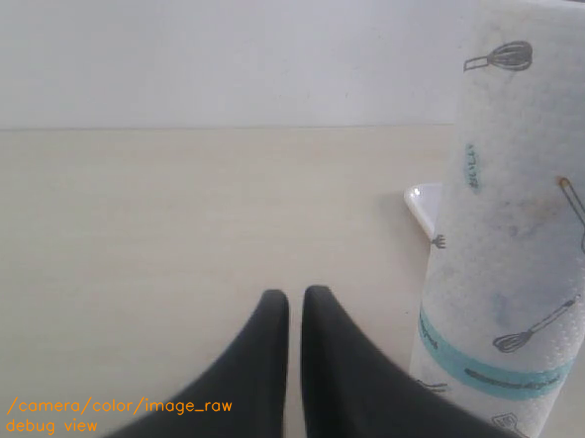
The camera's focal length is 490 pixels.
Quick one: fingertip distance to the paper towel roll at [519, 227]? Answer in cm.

Approx. 12.1 cm

